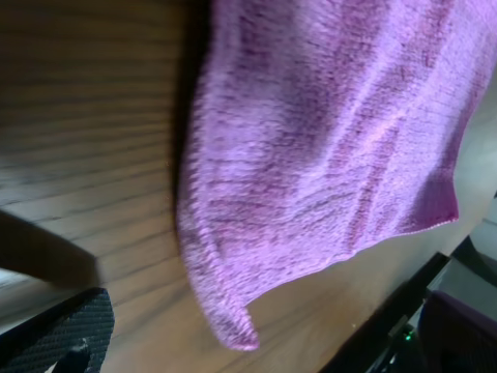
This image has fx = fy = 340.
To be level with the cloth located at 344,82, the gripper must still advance 0.068 m.
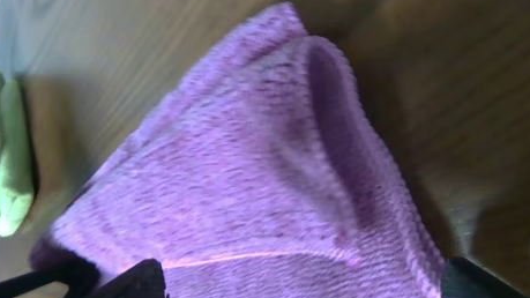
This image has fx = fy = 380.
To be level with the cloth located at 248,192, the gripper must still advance 0.042 m.
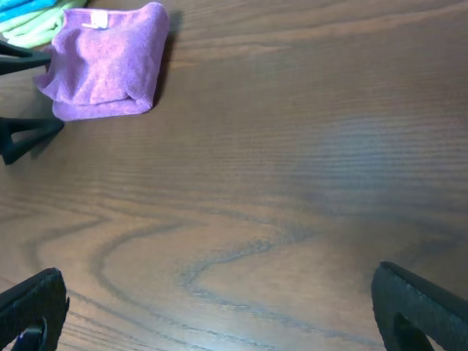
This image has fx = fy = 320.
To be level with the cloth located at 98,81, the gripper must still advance 0.276 m.
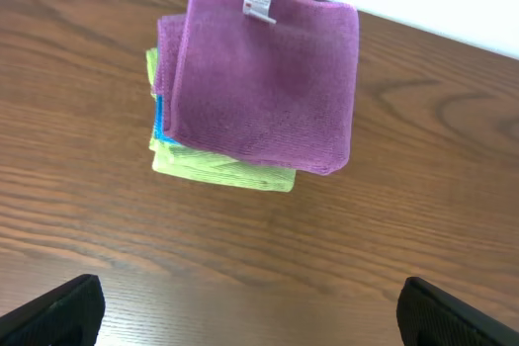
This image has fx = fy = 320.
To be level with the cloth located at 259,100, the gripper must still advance 0.165 m.
